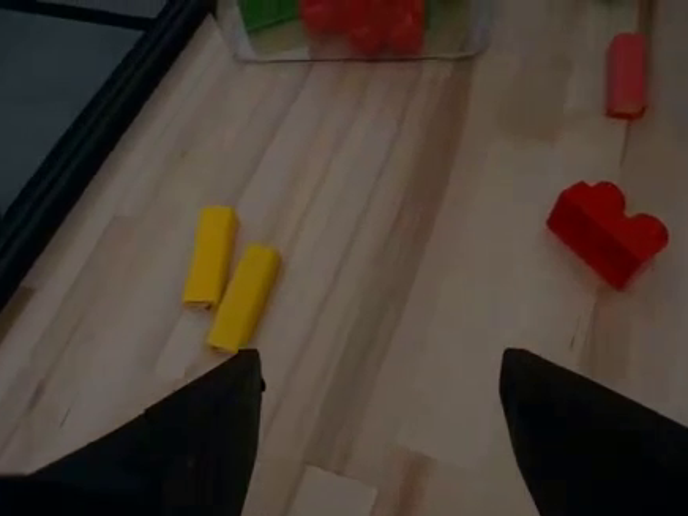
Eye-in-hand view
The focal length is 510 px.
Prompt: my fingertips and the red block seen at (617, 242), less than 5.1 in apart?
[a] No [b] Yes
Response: [a] No

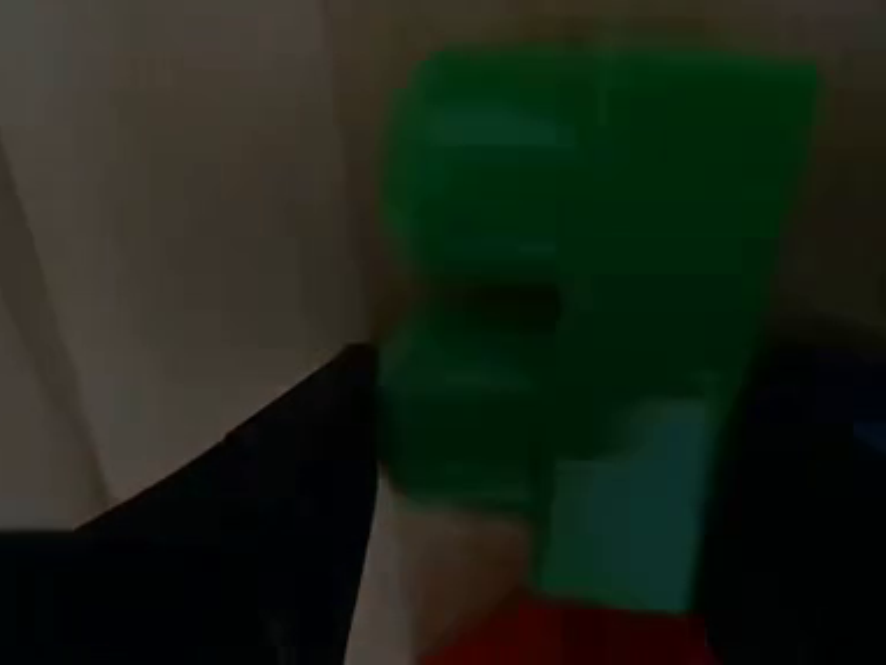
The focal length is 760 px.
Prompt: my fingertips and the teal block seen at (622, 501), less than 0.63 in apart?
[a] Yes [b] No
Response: [b] No

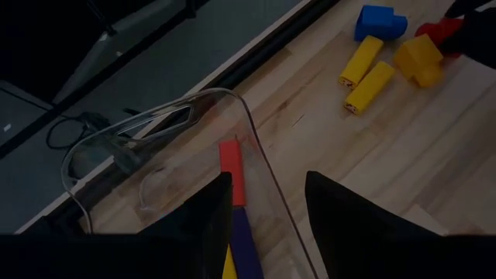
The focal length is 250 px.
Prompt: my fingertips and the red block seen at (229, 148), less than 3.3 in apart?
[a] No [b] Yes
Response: [a] No

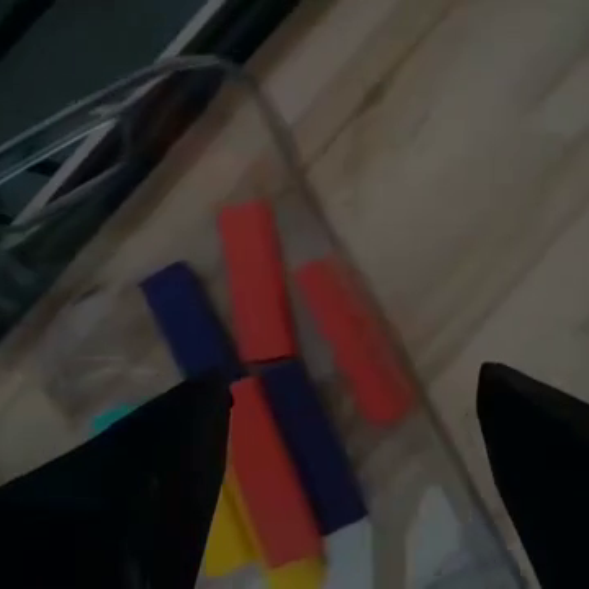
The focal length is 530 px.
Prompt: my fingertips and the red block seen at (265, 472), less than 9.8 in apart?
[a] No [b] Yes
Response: [b] Yes

